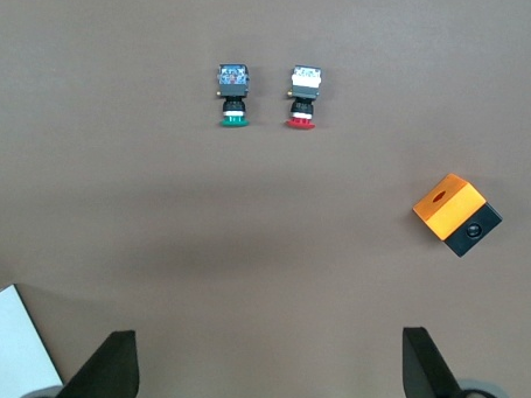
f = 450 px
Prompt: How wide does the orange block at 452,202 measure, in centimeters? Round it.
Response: 7 cm

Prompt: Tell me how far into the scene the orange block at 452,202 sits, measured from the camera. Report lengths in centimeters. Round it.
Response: 54 cm

